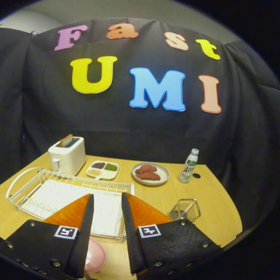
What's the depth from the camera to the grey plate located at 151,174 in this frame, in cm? The depth is 63.0 centimeters.
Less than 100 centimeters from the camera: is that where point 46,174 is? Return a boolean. True
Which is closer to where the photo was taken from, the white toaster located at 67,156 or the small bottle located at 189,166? I'd say the white toaster.
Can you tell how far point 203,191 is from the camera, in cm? I'd estimate 52.3 centimeters.
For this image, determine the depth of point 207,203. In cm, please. It's 42.8 centimeters away.
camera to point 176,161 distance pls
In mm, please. 865 millimeters or so.
